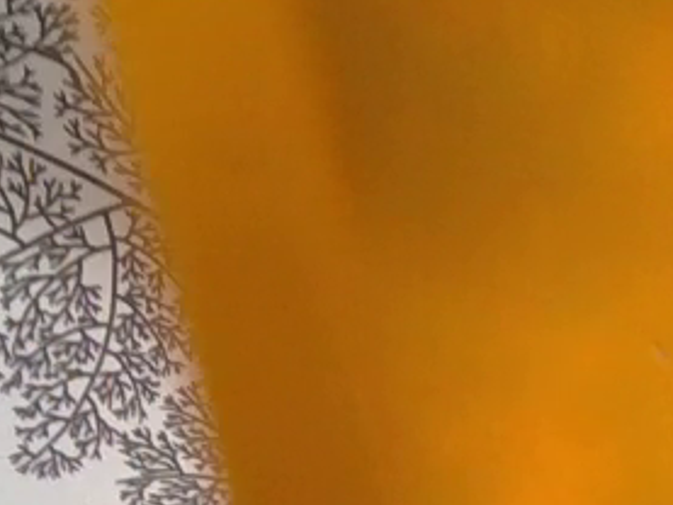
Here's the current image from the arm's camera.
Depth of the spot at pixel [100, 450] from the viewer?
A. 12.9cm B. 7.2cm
A. 12.9cm
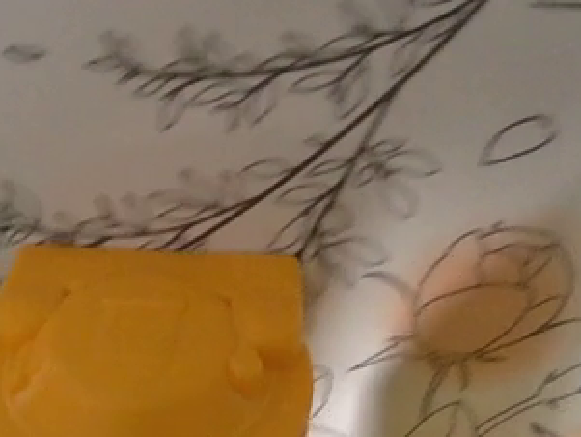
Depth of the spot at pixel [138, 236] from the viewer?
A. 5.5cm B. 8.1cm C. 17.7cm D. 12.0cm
B. 8.1cm
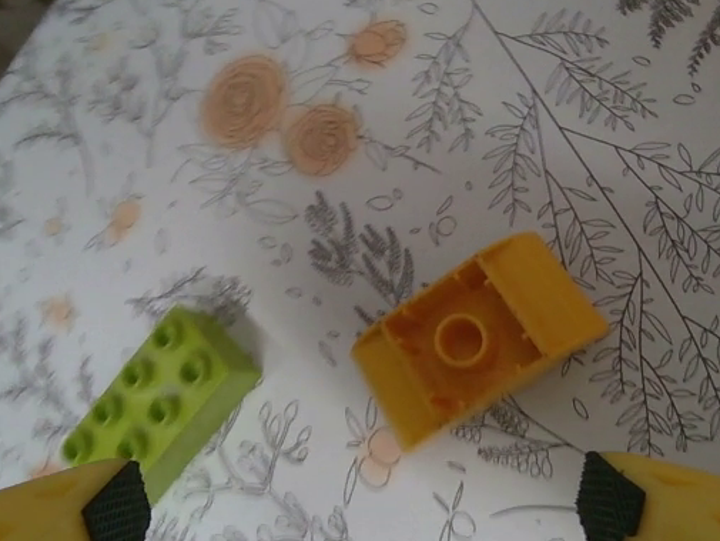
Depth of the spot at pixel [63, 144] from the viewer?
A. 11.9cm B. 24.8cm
B. 24.8cm
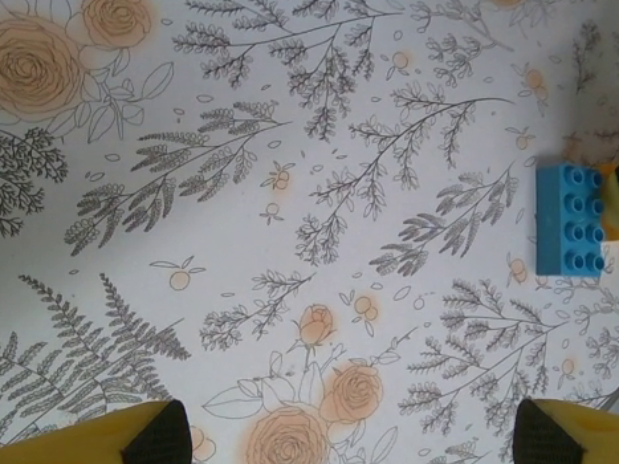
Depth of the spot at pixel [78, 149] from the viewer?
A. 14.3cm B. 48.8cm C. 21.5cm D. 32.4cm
C. 21.5cm
